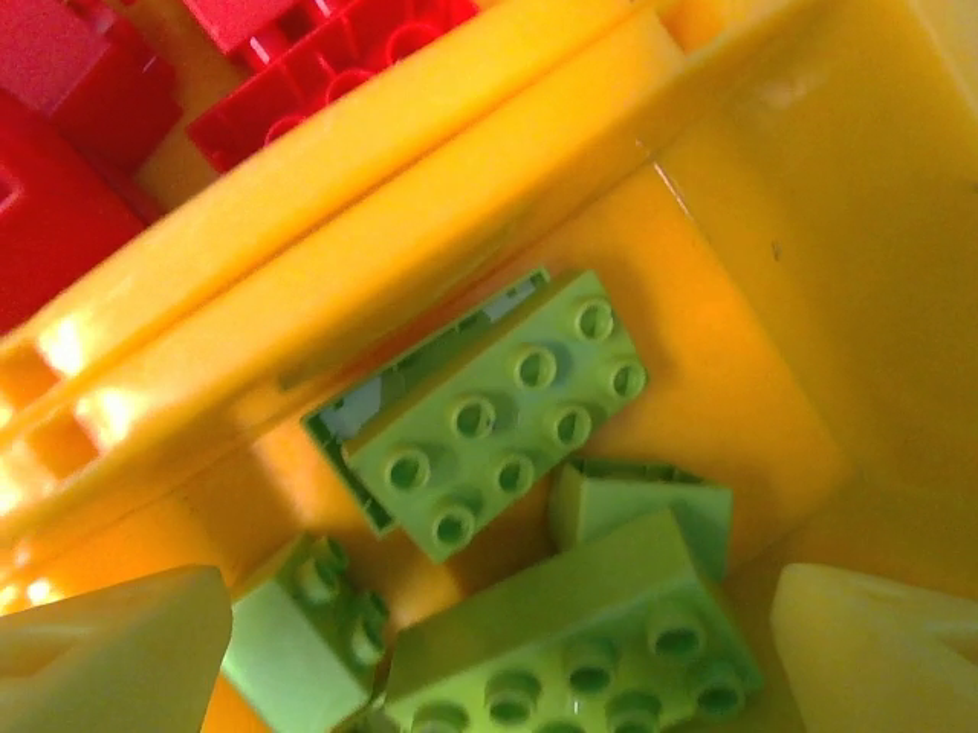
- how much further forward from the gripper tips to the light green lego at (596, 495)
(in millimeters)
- 29 millimeters
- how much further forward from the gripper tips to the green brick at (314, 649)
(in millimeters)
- 12 millimeters
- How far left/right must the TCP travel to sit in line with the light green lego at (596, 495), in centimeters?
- 2.0 centimeters right
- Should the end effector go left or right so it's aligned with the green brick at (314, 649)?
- Left
